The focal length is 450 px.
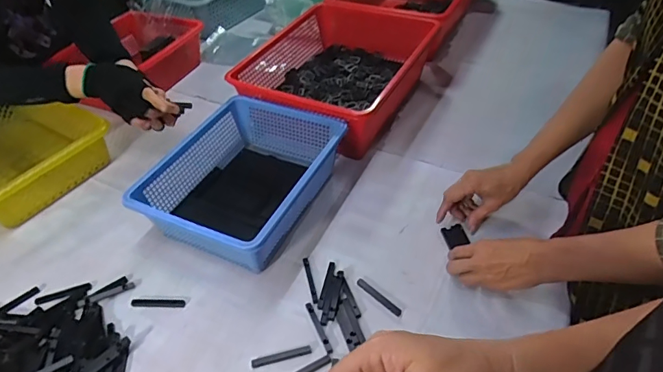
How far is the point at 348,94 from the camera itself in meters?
0.939

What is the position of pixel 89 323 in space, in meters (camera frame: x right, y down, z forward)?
(-0.337, 0.191, 0.630)

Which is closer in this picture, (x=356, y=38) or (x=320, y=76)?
(x=320, y=76)

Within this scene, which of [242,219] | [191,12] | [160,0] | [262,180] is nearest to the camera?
[242,219]

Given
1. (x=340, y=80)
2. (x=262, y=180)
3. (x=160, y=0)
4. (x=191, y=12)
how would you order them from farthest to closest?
(x=191, y=12), (x=160, y=0), (x=340, y=80), (x=262, y=180)

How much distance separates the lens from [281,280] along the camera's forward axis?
26.25 inches

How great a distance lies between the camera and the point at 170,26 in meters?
1.110

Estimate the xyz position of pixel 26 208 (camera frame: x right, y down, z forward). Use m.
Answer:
(-0.533, 0.039, 0.792)

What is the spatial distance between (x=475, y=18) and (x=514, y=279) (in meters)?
1.026

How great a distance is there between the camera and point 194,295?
66.3 centimetres

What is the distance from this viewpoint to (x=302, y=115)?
80.3cm

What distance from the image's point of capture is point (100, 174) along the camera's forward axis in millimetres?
884

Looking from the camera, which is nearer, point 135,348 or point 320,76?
point 135,348

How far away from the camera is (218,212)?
75.1 centimetres

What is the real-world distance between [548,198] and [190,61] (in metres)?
0.927

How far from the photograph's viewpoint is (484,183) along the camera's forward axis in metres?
0.676

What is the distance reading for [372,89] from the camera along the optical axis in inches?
38.54

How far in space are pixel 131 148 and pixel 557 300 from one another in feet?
2.648

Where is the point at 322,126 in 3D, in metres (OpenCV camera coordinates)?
(-0.017, -0.105, 0.799)

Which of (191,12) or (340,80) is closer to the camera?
(340,80)

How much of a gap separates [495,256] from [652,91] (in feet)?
0.815

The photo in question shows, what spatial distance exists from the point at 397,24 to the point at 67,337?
35.11 inches

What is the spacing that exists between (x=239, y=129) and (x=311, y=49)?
48.3 centimetres
